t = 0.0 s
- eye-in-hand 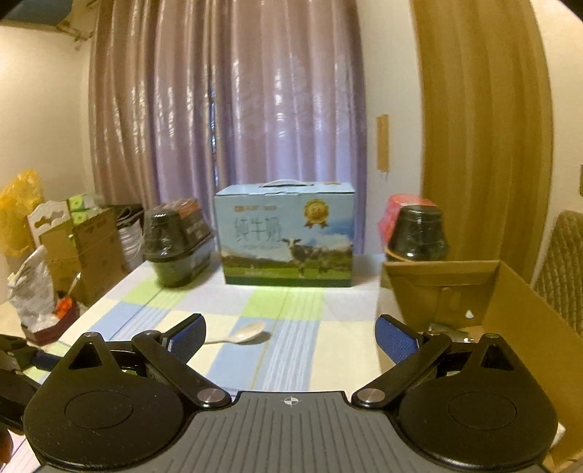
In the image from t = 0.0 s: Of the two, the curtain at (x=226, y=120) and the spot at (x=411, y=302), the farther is the curtain at (x=226, y=120).
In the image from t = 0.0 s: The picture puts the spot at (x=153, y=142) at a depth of fifty-five inches.
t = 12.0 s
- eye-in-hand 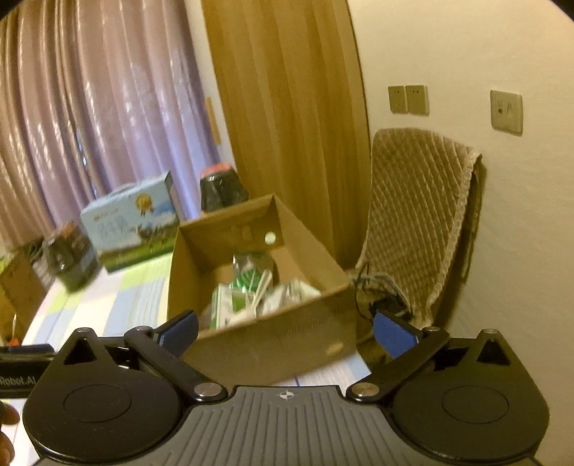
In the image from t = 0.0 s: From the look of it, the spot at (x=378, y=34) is thirty-one inches from the camera.
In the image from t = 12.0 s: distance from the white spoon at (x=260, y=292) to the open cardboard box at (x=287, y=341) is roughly five inches
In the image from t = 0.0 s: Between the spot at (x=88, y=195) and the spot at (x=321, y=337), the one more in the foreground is the spot at (x=321, y=337).
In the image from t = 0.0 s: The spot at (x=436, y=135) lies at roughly twenty-two inches from the camera.
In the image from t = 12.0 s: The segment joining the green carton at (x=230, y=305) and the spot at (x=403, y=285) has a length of twenty-seven inches.
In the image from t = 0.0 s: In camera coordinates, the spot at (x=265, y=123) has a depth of fifty-four inches.
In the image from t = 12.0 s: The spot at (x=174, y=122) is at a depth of fifty-three inches.
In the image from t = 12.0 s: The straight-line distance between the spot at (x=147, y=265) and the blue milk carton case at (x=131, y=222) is five inches.
